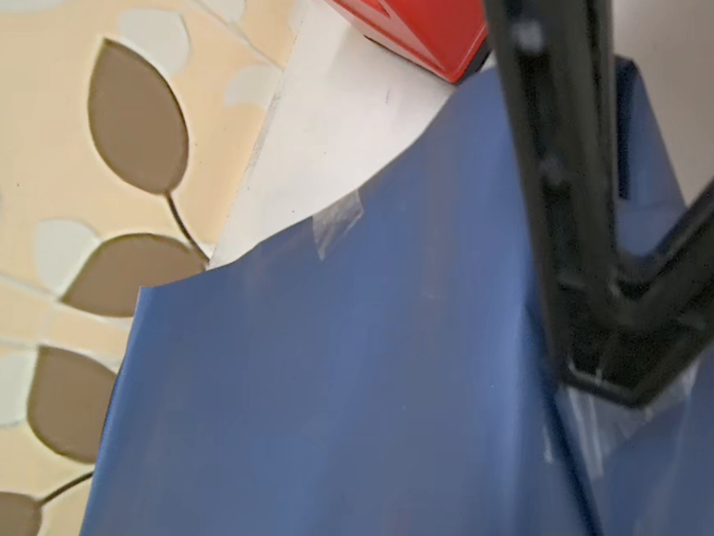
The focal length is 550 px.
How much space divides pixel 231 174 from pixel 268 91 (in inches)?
3.43

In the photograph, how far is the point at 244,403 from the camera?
166 millimetres

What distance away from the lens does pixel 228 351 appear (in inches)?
7.36

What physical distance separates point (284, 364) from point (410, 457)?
0.065 m

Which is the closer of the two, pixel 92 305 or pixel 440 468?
pixel 440 468

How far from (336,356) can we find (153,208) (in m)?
0.438

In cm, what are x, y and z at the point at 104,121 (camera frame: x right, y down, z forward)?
(-19.1, -10.9, 52.5)

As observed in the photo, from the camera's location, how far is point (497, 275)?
9.6 centimetres

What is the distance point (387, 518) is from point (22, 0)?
0.523 meters

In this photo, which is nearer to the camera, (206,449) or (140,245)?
(206,449)

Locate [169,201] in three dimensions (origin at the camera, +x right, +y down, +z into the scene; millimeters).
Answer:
(-152, -53, 546)

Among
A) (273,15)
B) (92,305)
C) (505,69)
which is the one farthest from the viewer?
(273,15)

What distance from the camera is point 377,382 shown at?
118 mm

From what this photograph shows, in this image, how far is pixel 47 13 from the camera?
509mm

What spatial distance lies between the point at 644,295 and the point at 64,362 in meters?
0.511

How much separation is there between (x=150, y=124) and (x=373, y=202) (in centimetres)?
43.3

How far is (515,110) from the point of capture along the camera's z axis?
6.5cm

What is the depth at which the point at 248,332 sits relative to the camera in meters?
0.182

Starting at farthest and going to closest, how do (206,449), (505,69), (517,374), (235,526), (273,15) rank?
(273,15) → (206,449) → (235,526) → (517,374) → (505,69)

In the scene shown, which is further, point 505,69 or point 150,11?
point 150,11

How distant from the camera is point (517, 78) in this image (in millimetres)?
62

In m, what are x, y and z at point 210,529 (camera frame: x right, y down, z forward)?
(-0.036, 0.064, 0.156)

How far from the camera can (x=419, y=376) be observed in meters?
0.105
